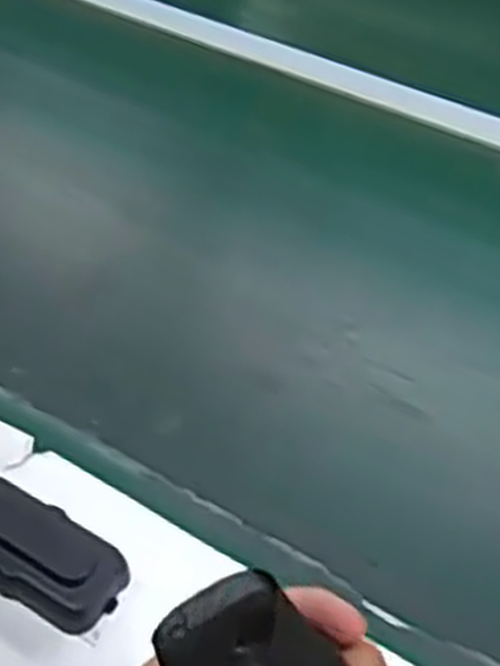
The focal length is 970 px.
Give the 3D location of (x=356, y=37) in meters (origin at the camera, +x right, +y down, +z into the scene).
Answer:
(0.203, -0.558, 1.782)

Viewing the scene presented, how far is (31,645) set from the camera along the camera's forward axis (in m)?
0.55

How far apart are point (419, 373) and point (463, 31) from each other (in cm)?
119.6

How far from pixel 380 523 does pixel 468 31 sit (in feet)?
4.27

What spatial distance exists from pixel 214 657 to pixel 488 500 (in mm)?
344

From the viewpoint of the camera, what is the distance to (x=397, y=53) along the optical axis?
5.856 ft

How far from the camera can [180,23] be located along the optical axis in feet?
3.96

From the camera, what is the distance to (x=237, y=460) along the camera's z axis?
664mm

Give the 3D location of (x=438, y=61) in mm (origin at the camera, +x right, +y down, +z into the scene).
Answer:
(354, -507, 1774)

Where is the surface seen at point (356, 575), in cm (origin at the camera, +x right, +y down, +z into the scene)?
(6.5, 14.8, 63.4)

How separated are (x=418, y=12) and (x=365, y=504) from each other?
1288 millimetres

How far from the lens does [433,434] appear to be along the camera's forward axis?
2.262 ft

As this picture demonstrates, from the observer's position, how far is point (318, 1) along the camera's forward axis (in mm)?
1744

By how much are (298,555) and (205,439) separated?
120mm

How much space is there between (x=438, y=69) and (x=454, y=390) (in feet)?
3.98

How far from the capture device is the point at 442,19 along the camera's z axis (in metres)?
1.72

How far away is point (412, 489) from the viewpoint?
670 millimetres

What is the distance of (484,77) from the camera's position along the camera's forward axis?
5.811ft
